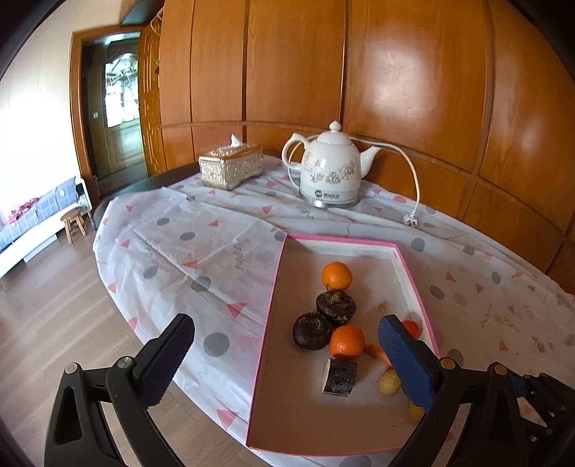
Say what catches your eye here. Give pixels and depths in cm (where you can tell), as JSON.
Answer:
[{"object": "gold tissue box", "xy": [231, 167], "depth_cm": 55.2}, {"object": "pink-rimmed tray", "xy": [271, 321]}, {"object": "white floral kettle", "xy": [330, 172], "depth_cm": 45.1}]

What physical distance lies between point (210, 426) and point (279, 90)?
107.3 centimetres

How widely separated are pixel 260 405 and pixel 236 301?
0.14 meters

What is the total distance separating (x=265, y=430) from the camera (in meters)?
0.15

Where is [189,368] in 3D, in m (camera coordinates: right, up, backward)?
(-0.112, -0.137, -0.213)

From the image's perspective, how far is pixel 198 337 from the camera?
9.07 inches

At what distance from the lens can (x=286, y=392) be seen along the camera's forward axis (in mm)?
181

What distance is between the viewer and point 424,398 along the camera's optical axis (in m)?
0.05

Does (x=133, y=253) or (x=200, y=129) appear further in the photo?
(x=200, y=129)

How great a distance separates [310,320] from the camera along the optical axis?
0.23 metres

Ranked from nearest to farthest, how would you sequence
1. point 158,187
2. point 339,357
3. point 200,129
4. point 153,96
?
point 339,357 → point 158,187 → point 200,129 → point 153,96

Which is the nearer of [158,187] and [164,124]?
[158,187]

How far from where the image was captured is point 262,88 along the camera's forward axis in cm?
59.7

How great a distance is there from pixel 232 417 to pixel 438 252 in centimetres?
43.8

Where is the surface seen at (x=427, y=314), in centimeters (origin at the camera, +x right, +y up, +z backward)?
(20.2, -9.1, -25.8)

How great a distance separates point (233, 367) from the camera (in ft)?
0.67

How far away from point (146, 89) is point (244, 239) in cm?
243.3

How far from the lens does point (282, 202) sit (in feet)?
1.65
